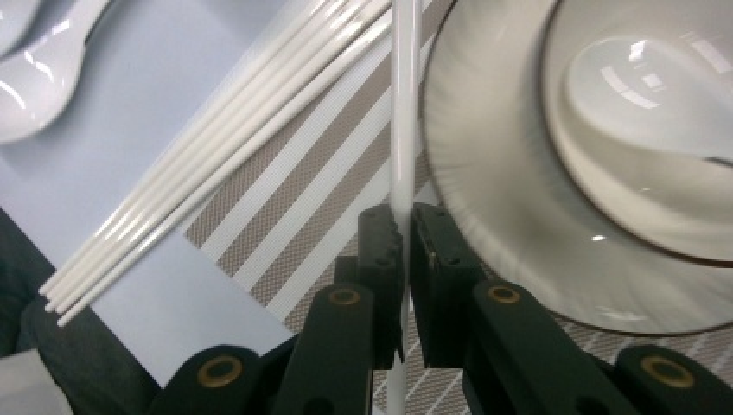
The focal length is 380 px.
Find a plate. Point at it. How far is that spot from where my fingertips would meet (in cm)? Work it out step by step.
Where the fingertips would meet: at (395, 229), depth ≈ 11.2 cm
Plate: at (621, 287), depth ≈ 16.7 cm
Forward = object depth - fingertip depth = 16.7 - 11.2 = 5.5 cm
Right of the fingertips ≈ 10.6 cm
Down from the fingertips ≈ 2.9 cm
Distance = sqrt(forward^2 + right^2 + down^2) = sqrt(5.5^2 + 10.6^2 + 2.9^2) = 12.3 cm
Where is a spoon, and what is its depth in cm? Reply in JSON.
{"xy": [42, 70], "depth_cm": 18.9}
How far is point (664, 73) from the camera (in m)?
0.15
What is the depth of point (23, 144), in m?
0.20
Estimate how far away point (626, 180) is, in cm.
16.4
